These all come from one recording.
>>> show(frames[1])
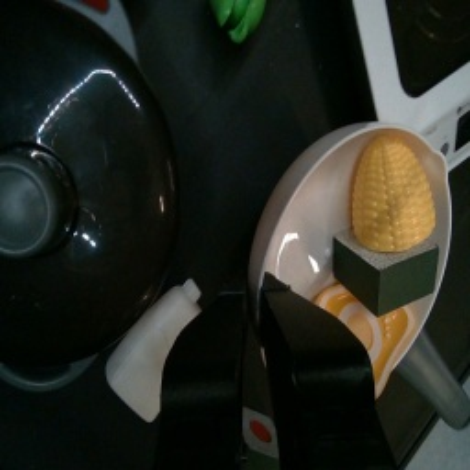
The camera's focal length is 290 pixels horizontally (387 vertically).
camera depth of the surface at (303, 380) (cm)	7.1
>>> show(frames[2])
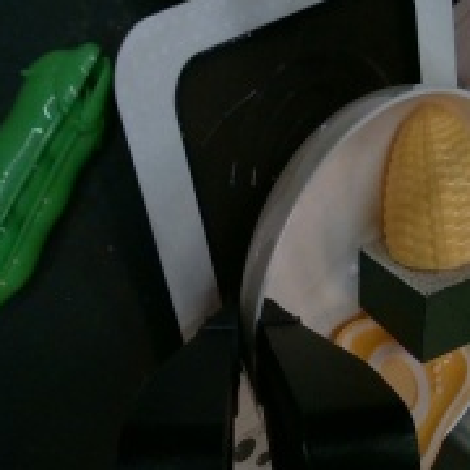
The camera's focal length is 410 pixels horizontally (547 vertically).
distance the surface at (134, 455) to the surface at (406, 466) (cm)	4.7
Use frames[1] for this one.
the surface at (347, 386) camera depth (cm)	7.1
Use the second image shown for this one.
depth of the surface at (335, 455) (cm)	7.1
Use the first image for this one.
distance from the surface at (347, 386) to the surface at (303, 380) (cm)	1.1
